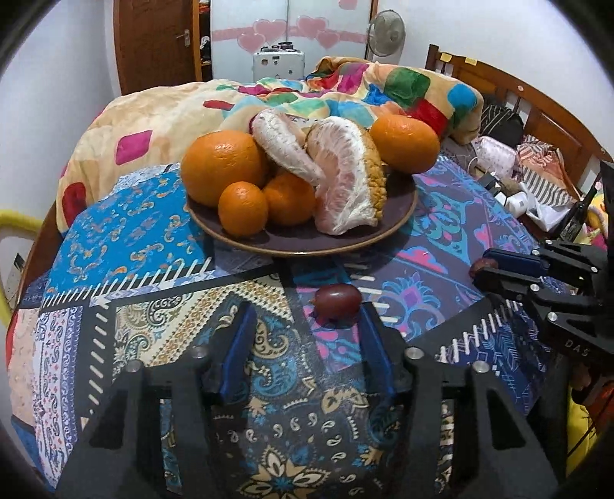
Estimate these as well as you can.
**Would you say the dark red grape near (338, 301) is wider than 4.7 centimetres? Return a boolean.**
false

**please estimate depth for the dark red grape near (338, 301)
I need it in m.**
~0.115 metres

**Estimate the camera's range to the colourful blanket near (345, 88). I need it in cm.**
~73.1 centimetres

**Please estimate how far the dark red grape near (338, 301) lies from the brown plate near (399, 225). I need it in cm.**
~6.5 centimetres

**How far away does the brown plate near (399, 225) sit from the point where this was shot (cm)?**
~14.2 centimetres

